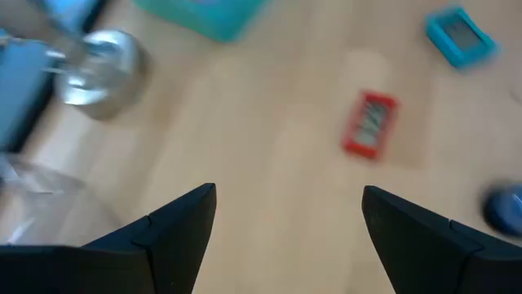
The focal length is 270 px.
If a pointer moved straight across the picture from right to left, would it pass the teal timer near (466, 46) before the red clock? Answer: yes
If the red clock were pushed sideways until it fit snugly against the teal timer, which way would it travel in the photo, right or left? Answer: right
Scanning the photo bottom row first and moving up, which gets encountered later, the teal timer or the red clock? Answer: the teal timer
